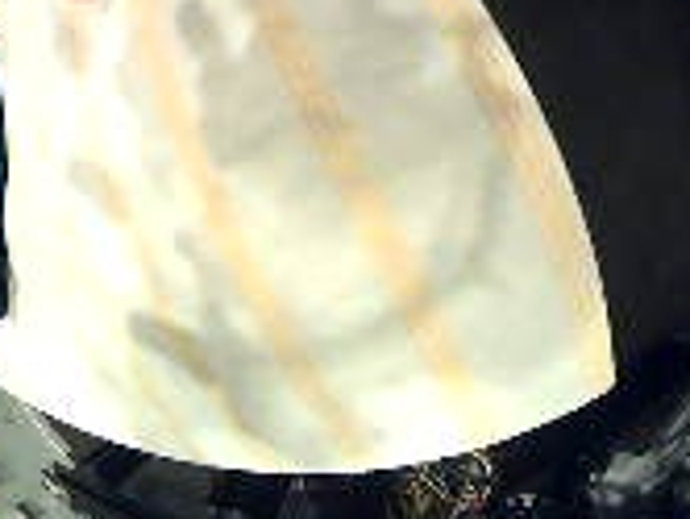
The surface at <276, 367> vs the surface at <363, 288>, which is nearer the lens?
the surface at <363, 288>
At what distance from the camera does the pale desk @ <396, 321> appear? No need to be exact.
around 6 inches
Depth of the surface at <450, 118> from the viewer? No need to be exact.
around 4 inches
What's the range from the camera to the surface at <421, 251>? No need to be exact.
around 5 inches
Measure the straight-line distance from the surface at <421, 251> to the surface at <363, 288>. No need to be exact.
around 1 inch
Is the surface at <521, 184> less than 8.5 inches out from the lens? True or false?
true
Give me the depth of the surface at <293, 72>. No need to be exact.
around 4 inches
